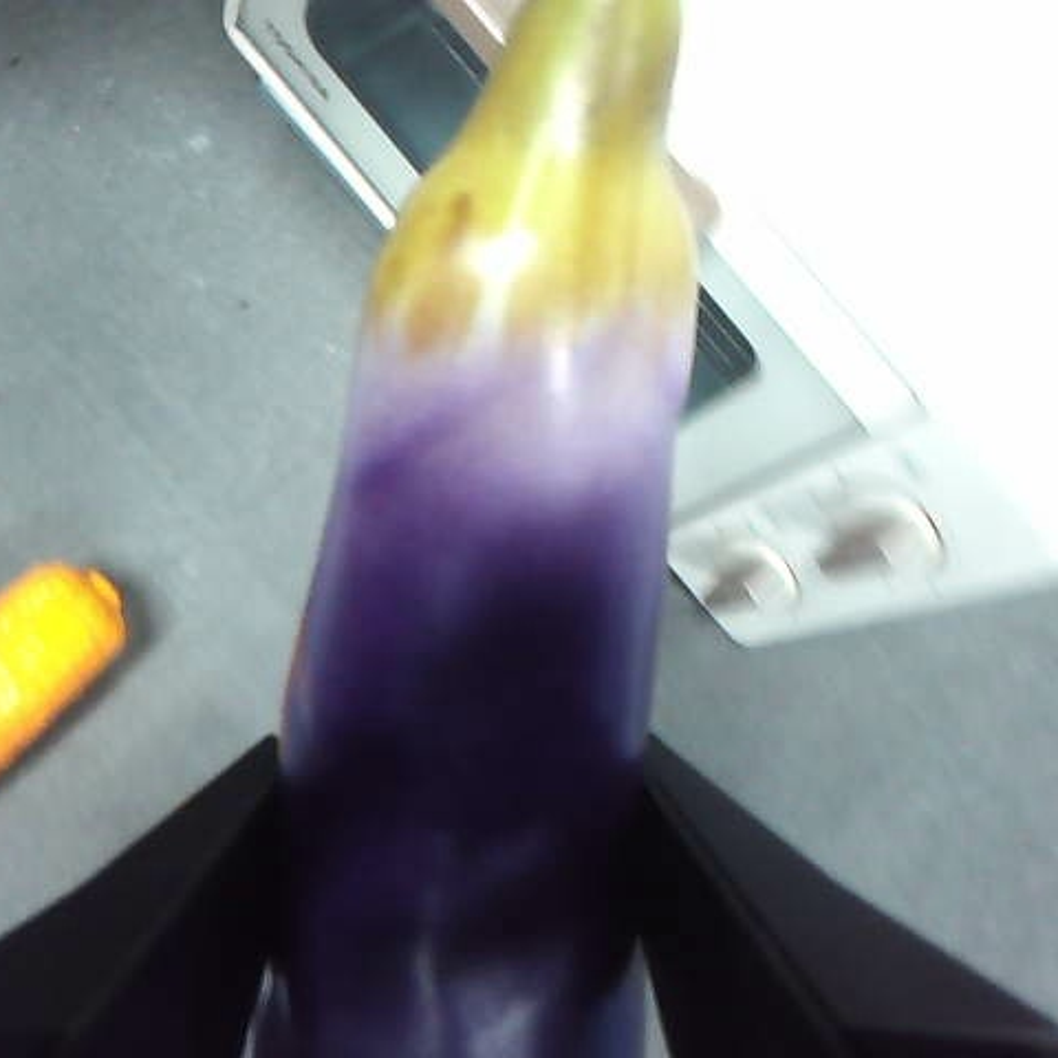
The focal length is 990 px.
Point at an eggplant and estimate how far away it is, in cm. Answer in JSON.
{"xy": [463, 726], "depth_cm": 8.8}
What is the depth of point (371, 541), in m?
0.091
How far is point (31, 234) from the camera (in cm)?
42.5
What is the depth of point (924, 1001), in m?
0.068
